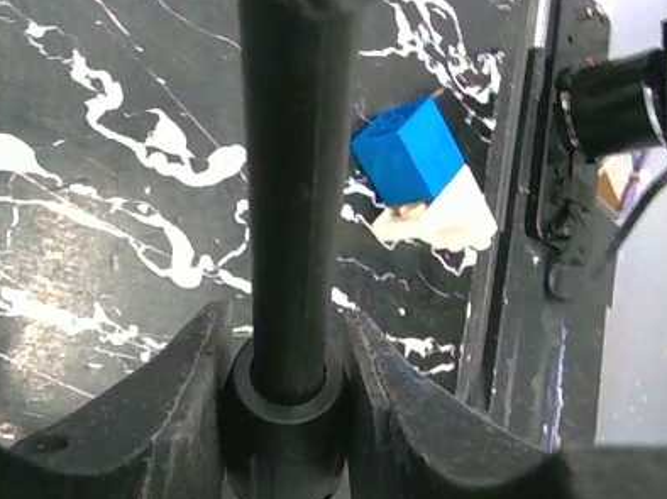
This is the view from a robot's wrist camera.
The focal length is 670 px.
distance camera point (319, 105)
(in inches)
Estimated at 2.4 inches.

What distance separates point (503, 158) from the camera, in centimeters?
Estimated at 41.4 centimeters.

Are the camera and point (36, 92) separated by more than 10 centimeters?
yes

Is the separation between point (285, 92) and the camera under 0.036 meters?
no

